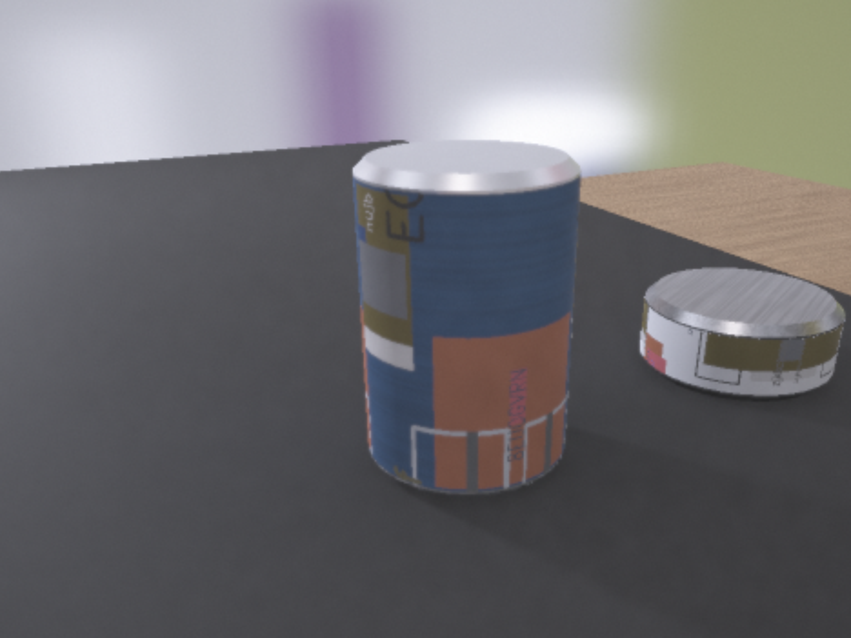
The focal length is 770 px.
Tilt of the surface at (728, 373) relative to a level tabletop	90°
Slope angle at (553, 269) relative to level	90°
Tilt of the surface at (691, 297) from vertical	90°
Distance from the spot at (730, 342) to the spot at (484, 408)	127 mm
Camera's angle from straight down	69°
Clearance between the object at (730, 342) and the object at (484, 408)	68 mm
